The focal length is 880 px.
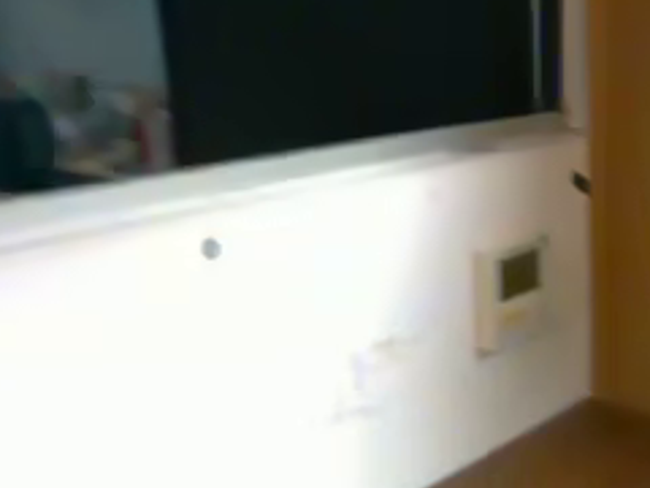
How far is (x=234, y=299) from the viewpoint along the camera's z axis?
785 millimetres

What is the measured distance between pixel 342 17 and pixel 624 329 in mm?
578

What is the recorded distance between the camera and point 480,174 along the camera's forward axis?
3.220 ft

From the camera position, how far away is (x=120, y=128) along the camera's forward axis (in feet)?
2.352

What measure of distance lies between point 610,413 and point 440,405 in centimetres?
29.0

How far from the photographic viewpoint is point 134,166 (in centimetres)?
72.7

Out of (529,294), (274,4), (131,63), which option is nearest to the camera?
(131,63)

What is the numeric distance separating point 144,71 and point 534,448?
64.4 cm

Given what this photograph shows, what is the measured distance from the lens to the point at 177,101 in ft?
2.442

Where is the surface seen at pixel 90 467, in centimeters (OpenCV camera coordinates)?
(-17.7, 17.4, 71.9)

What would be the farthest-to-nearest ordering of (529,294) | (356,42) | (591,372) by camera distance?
(591,372)
(529,294)
(356,42)

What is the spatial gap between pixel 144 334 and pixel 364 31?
13.90 inches

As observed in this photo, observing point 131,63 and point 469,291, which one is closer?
point 131,63

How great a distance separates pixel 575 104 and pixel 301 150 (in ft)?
1.429

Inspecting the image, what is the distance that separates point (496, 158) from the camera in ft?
3.265

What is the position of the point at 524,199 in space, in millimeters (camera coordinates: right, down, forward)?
(241, -54, 1041)

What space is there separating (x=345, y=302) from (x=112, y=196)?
25.9 centimetres

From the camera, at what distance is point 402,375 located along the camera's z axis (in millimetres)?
941

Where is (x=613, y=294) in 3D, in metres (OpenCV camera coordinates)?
(0.386, 0.067, 1.132)

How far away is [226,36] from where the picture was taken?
76.6 cm

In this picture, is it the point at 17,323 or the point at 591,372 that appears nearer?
the point at 17,323

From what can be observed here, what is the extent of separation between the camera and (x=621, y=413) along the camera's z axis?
3.694ft

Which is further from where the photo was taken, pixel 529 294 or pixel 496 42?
pixel 529 294
